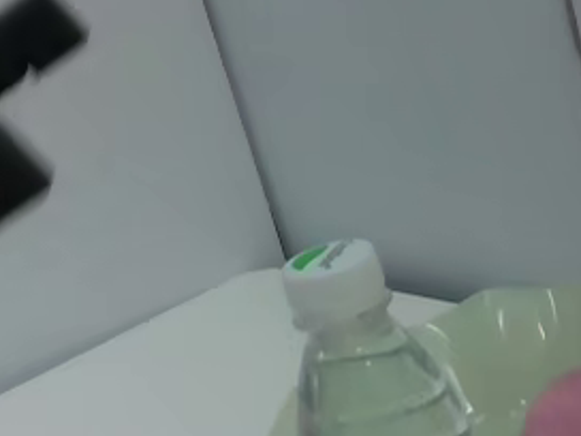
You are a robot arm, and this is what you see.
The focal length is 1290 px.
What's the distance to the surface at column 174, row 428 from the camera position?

The depth is 778 mm.

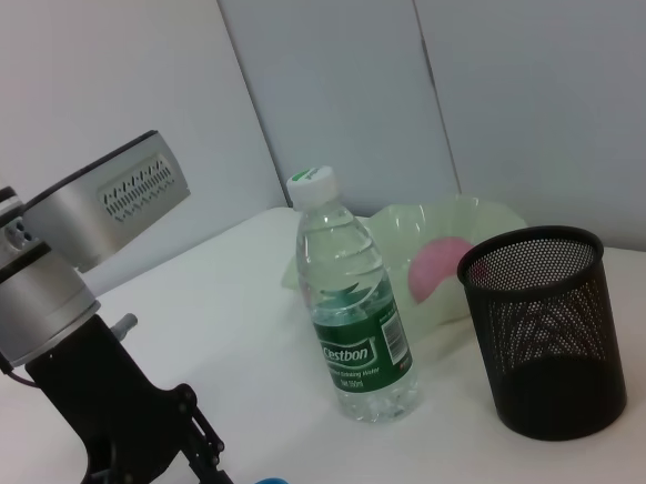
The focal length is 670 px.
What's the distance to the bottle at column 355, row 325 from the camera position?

The depth is 440 mm.

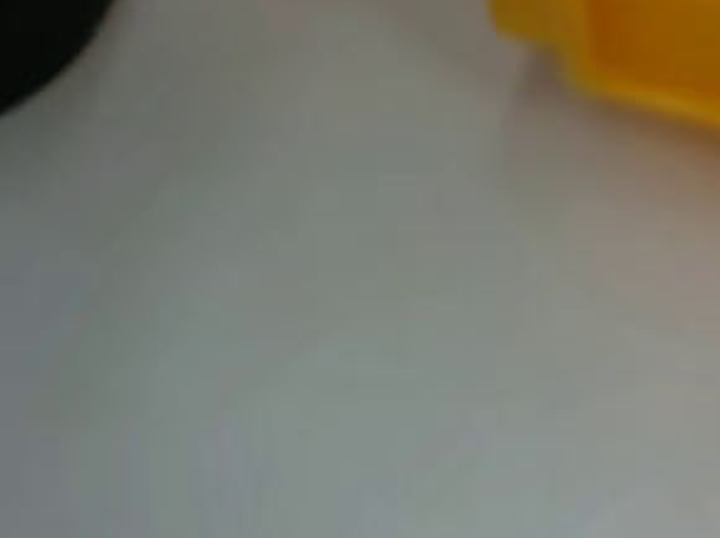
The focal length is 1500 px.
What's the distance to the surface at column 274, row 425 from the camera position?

The depth is 241 mm.

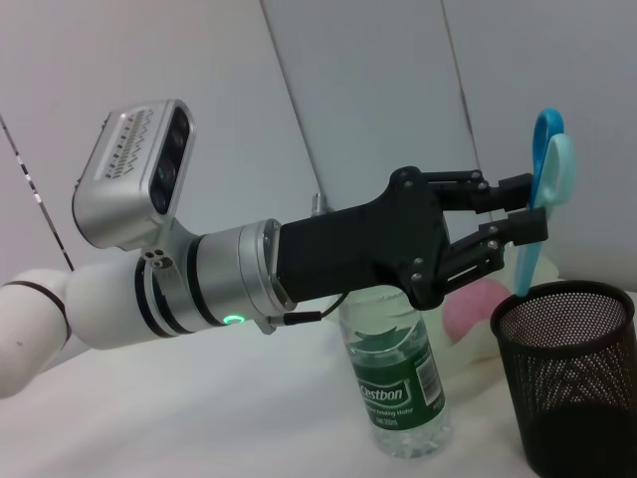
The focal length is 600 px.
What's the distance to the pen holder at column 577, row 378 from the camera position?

The depth is 343 mm.

